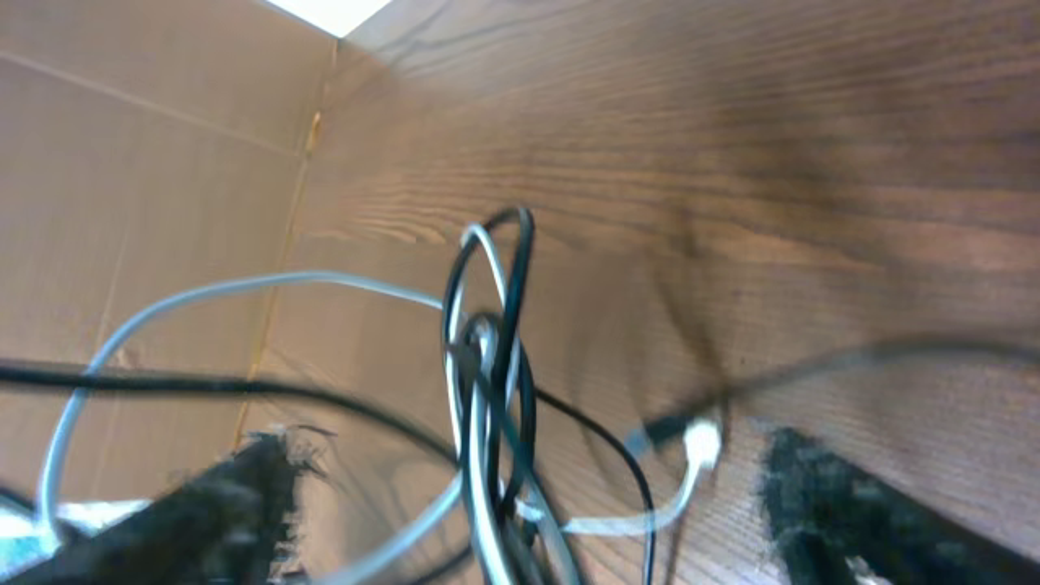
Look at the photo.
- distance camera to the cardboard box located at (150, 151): 75.6 cm
